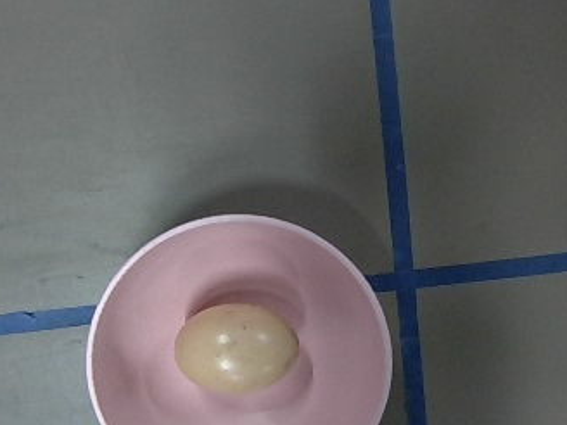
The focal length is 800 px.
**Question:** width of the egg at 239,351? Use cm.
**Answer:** 5.6 cm

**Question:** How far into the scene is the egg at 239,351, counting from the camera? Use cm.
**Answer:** 36.0 cm

